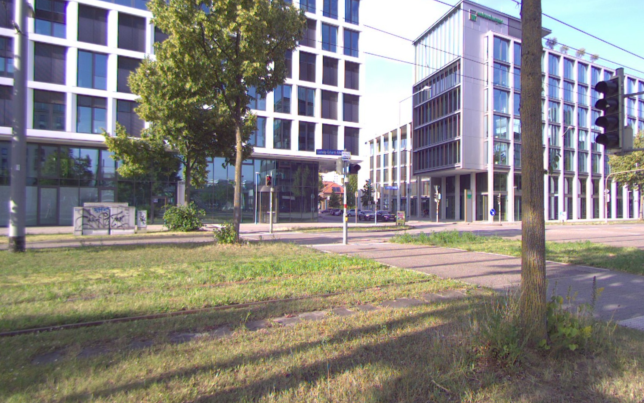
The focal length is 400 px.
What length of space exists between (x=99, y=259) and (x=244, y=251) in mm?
3524

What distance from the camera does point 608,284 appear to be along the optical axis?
6.81 metres

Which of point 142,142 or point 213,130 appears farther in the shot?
point 213,130

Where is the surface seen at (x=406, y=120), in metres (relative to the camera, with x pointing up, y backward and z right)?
(15.17, -77.03, 16.47)

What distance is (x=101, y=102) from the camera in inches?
1279

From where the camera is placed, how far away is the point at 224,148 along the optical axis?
23637 millimetres

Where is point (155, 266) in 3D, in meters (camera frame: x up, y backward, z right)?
(-1.31, -8.56, -3.48)

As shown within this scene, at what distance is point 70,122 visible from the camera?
3141 centimetres

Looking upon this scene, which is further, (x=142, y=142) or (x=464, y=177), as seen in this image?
(x=464, y=177)

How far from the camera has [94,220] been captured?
68.5 feet

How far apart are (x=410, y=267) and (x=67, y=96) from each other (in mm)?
32606

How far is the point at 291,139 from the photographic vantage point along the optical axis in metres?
39.8

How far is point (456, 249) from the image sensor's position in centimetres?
1149

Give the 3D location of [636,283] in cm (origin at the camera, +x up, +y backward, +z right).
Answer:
(-141, -698, 566)

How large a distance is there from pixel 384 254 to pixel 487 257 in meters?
2.60

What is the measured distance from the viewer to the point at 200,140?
75.5 ft

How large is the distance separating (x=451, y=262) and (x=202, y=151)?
18.7m

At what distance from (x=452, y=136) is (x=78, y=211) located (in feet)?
149

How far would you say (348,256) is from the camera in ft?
30.9

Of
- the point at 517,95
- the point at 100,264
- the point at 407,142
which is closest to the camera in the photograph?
the point at 517,95

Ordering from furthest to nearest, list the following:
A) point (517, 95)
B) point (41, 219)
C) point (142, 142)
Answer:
point (41, 219)
point (142, 142)
point (517, 95)

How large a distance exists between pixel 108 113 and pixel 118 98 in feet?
4.79
